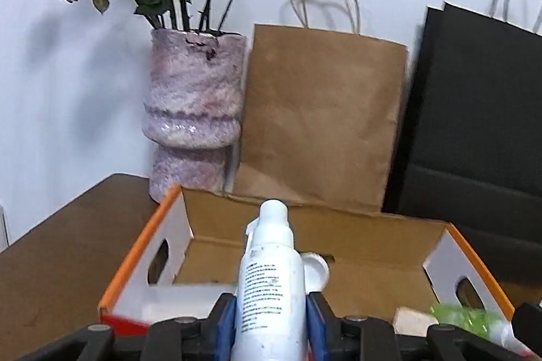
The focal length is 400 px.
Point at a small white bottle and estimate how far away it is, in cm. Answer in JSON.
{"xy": [269, 349], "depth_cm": 12.2}
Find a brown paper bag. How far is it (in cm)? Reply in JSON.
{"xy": [322, 100], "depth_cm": 49.6}
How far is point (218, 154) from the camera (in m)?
0.534
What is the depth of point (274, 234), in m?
0.171
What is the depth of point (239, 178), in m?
0.561
